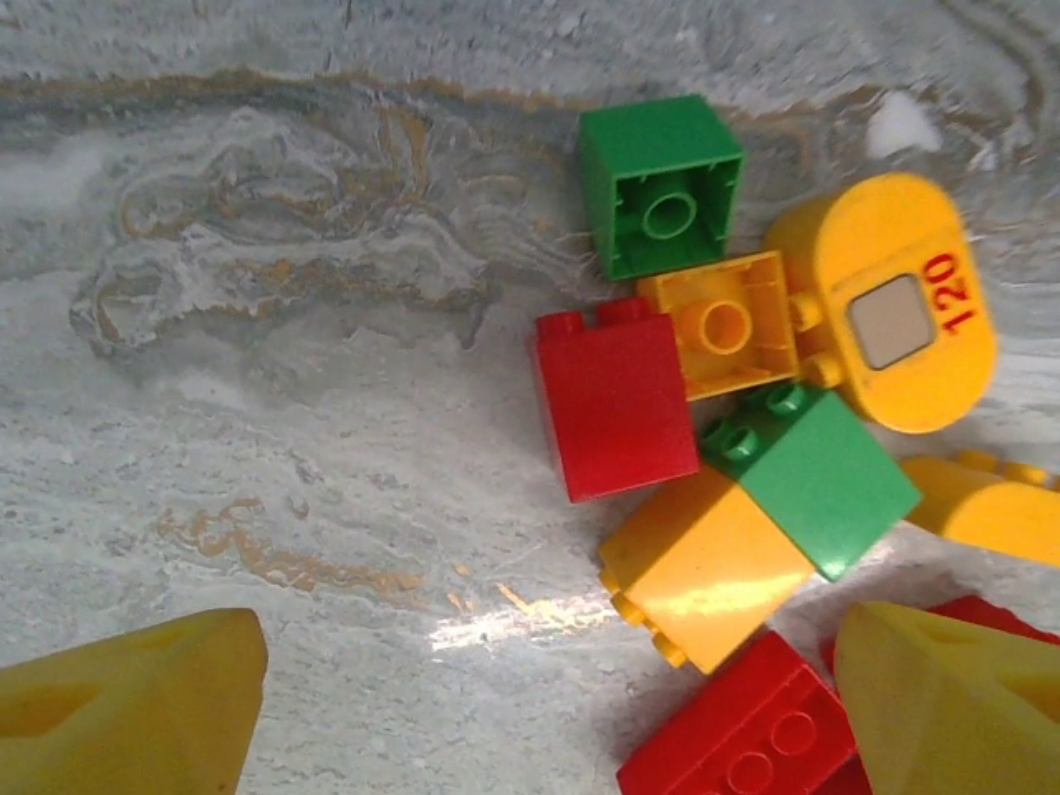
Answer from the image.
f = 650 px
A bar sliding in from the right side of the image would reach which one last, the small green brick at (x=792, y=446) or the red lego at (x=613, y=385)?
the red lego
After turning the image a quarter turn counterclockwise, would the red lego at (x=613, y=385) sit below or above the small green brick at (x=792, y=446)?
below
